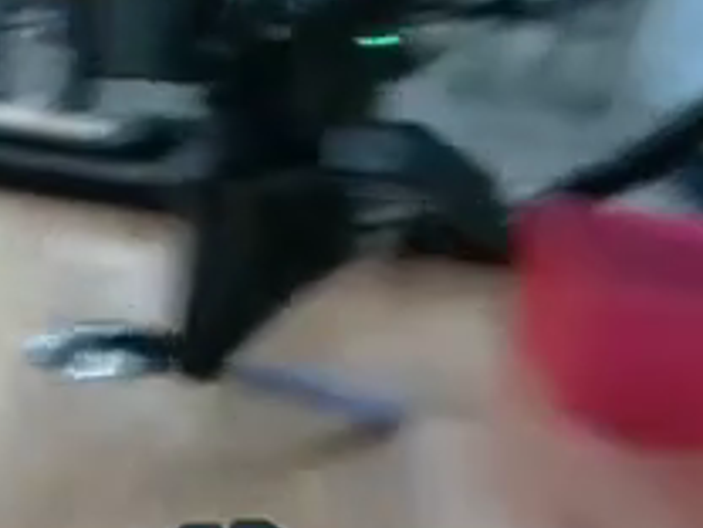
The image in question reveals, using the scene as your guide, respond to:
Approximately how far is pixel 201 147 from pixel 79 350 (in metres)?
0.11

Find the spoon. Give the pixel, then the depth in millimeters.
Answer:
[316,394], 470 millimeters

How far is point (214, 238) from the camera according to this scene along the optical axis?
394 millimetres

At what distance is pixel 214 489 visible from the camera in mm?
383

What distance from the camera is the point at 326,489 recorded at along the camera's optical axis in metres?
0.40

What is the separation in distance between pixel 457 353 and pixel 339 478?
0.481 feet

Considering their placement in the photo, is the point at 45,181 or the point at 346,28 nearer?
the point at 346,28

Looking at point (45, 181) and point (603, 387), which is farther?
point (45, 181)

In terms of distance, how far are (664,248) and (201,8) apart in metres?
0.32

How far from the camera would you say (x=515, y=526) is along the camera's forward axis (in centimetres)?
40.9

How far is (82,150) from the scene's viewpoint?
672 mm

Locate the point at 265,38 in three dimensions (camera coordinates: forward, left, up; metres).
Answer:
(0.374, 0.030, 0.074)

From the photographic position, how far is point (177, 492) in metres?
0.38

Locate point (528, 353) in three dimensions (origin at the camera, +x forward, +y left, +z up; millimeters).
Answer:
(549, -82, -44)

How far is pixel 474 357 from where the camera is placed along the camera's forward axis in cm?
54.6

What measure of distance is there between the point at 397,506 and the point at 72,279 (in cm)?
21.3

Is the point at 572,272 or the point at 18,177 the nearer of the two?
the point at 572,272

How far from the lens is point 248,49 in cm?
37.4
